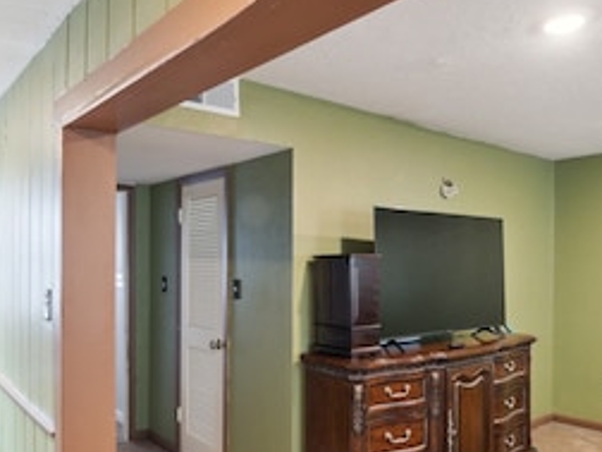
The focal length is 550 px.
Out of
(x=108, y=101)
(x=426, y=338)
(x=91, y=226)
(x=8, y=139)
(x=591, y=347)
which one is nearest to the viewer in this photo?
(x=108, y=101)

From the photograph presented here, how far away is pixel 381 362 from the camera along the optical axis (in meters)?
2.71

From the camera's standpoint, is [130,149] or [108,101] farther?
[130,149]

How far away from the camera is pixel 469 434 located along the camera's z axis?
3070mm

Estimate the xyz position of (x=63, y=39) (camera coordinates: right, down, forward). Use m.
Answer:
(-0.85, -0.66, 2.02)

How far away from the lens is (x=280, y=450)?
9.85 ft

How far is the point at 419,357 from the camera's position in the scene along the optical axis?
9.37 ft

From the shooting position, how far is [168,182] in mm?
4270

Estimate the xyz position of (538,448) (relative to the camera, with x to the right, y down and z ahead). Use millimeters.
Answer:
(1812, 1711, 4115)

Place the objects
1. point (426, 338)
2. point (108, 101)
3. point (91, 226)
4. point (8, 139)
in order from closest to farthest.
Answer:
point (108, 101)
point (91, 226)
point (8, 139)
point (426, 338)

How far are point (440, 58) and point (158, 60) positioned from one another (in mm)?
1579

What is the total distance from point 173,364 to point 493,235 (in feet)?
8.16

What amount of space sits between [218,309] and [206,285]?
229mm

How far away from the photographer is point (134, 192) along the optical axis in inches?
178

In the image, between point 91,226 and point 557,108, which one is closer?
point 91,226

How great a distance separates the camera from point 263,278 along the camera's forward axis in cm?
319

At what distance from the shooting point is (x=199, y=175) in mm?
3835

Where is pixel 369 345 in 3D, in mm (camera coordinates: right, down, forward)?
(353, 633, 2837)

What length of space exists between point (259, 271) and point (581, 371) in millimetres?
3174

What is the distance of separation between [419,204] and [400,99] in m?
0.83

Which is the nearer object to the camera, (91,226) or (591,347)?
(91,226)

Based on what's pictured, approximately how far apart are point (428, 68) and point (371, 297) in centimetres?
115

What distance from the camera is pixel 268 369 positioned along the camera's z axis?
3.12 meters
